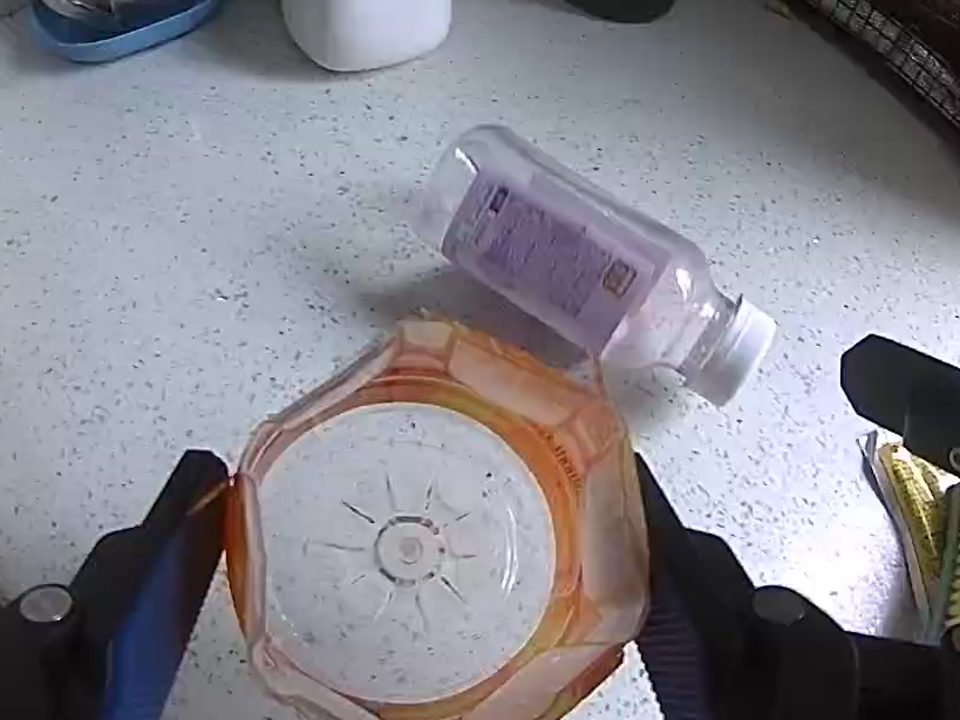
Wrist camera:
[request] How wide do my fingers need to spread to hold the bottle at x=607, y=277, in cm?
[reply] ~5.1 centimeters
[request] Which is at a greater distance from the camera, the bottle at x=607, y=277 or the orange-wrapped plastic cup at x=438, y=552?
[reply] the bottle
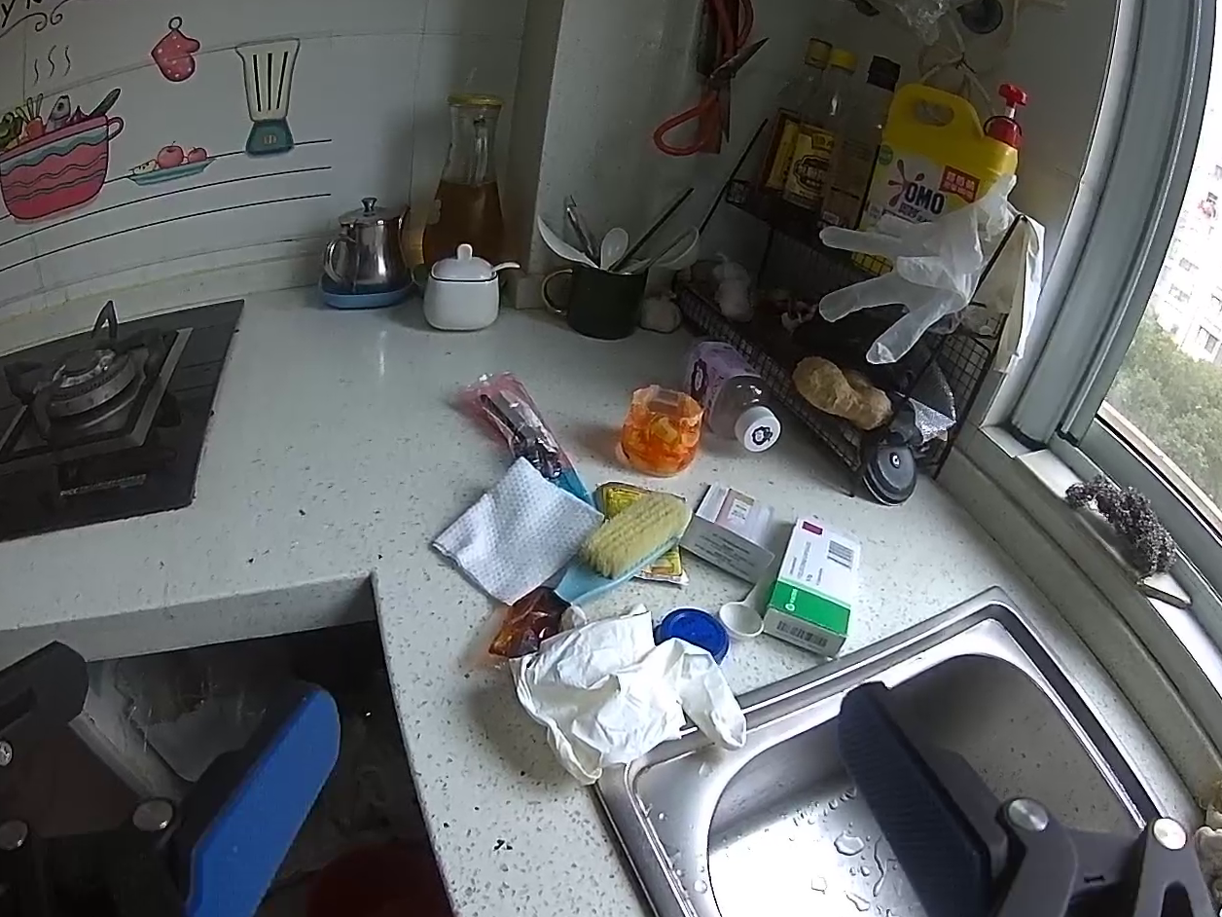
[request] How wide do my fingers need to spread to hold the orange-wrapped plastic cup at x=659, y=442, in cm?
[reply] ~6.4 centimeters
